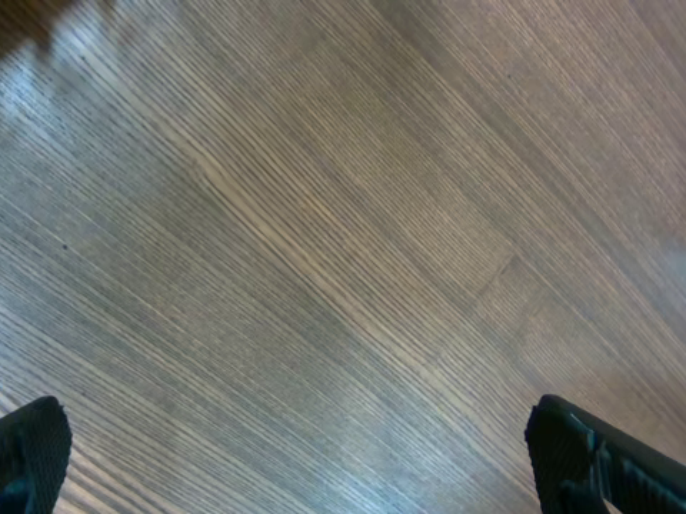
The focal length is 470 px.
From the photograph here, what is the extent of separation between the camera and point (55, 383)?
0.189 meters

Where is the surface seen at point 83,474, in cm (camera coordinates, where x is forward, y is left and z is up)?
(19.3, 11.4, -9.6)

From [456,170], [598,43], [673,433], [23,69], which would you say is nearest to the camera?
[23,69]

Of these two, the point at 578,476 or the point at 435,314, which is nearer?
the point at 578,476

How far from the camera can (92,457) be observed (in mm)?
194

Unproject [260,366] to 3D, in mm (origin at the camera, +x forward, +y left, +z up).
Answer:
(224, 40, -53)

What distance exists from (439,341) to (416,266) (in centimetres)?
4.5

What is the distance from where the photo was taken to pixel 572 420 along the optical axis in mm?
85

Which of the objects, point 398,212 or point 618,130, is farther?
point 618,130

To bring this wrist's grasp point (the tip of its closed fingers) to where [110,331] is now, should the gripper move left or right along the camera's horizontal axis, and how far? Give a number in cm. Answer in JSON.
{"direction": "left", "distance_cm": 9.4}

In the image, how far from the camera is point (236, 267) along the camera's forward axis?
0.720 ft

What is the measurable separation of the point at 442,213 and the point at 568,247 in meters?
0.093

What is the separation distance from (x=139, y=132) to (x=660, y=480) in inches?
8.29

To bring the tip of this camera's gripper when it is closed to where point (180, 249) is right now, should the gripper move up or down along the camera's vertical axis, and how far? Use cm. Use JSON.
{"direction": "up", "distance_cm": 3.8}

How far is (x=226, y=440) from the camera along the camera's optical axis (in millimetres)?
218

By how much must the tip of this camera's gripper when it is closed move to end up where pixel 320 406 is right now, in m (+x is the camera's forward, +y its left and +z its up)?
(0.142, 0.002, -0.042)

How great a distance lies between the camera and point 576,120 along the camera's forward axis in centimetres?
30.2

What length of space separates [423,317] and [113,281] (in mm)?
160

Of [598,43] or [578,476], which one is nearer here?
[578,476]

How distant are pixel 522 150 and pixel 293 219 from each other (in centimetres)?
14.9

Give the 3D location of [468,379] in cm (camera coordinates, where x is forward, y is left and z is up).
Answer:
(27.1, -7.1, -7.0)

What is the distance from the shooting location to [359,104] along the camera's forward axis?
245mm

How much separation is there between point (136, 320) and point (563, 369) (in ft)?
0.828

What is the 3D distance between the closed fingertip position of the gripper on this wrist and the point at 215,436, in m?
0.141

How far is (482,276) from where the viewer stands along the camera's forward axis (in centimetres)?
27.5

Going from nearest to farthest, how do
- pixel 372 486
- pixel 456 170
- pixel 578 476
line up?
pixel 578 476 → pixel 372 486 → pixel 456 170

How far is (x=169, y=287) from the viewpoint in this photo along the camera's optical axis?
0.680ft
